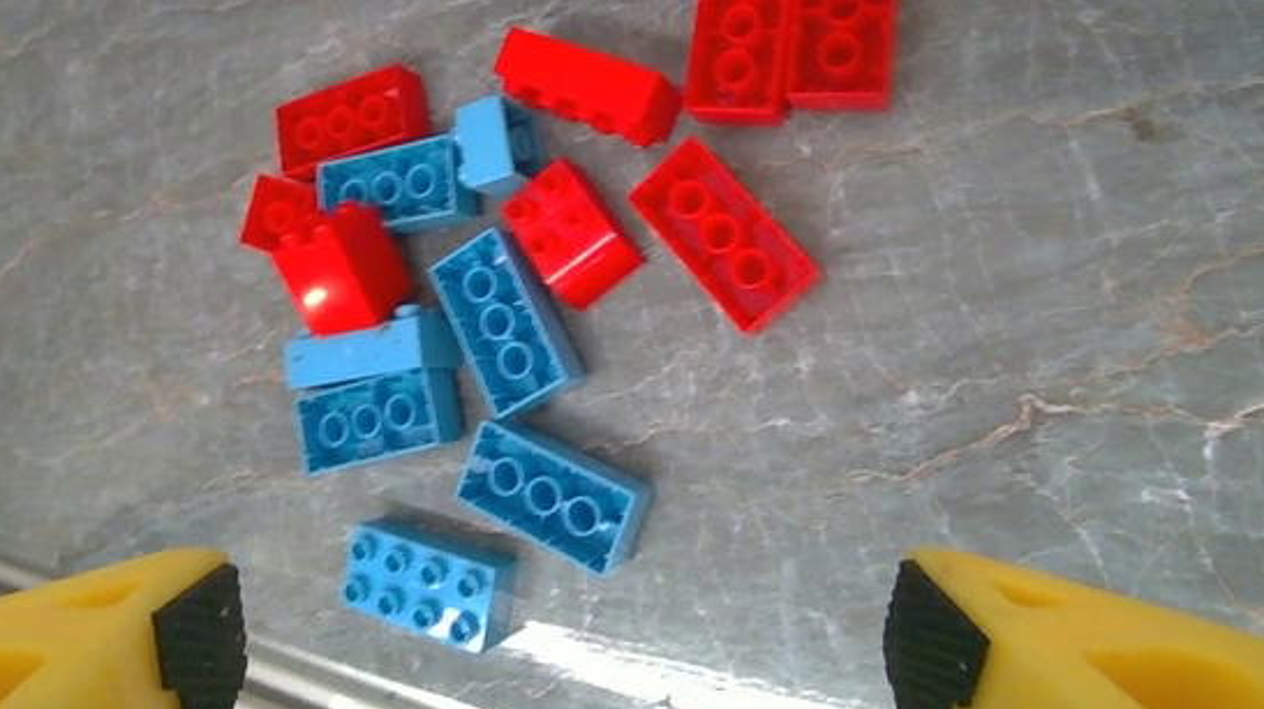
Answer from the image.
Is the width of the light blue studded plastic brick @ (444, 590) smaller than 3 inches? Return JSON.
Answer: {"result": true}
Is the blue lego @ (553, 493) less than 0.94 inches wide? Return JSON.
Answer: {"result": false}
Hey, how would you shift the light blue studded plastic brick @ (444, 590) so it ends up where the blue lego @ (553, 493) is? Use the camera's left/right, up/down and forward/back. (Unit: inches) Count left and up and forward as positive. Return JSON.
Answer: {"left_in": -1.6, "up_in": 1.5, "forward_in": -0.3}
